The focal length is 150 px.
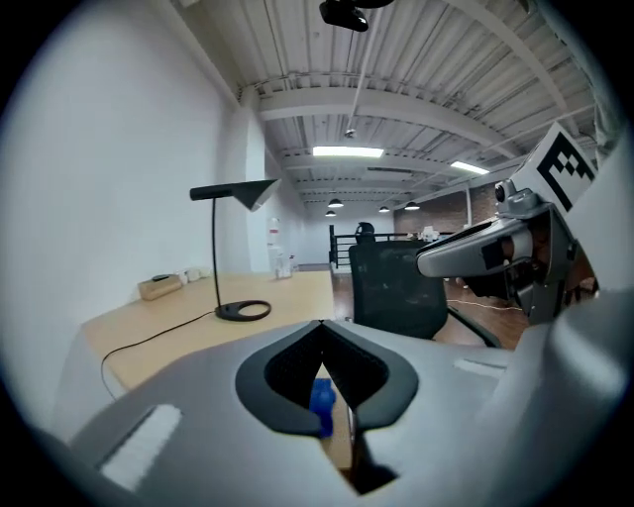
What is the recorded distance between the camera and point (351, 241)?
408.9 centimetres

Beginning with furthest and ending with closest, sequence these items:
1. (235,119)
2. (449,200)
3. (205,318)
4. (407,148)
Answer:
(449,200), (407,148), (235,119), (205,318)

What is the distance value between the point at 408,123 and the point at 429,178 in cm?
246.7

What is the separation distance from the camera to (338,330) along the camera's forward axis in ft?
0.295

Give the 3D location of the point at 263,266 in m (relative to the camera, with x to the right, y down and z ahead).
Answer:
(-0.646, 0.207, 1.703)

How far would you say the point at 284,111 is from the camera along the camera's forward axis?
1.464 m

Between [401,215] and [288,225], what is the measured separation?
4090mm

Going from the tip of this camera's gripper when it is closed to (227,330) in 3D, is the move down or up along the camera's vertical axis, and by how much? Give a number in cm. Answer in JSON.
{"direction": "down", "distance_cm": 19.1}

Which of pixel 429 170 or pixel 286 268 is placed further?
pixel 429 170

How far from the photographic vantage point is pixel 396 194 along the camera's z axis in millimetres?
4819

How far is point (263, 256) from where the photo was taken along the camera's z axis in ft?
5.684

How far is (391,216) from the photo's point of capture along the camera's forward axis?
16.853 feet

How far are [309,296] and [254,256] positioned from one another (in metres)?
1.084

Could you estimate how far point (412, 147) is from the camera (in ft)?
9.160

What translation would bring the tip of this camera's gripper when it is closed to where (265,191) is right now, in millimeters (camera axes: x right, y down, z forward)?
(-180, -247, 356)

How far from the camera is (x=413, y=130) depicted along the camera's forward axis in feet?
7.140

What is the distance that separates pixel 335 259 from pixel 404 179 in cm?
335.1

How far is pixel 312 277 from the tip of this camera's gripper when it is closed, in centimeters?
82.1

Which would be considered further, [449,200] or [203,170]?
[449,200]

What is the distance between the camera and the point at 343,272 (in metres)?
3.816

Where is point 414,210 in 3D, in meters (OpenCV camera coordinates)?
(3.580, -1.446, 4.888)

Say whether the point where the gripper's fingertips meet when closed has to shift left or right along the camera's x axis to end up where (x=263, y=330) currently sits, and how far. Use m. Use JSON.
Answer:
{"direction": "left", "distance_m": 0.168}

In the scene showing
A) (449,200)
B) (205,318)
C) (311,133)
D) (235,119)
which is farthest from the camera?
(449,200)

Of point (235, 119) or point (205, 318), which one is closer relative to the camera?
point (205, 318)

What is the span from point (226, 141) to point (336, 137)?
87.70 inches

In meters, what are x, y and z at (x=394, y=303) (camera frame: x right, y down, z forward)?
(0.365, 0.257, 0.642)

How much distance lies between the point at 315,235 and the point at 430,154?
166.88 inches
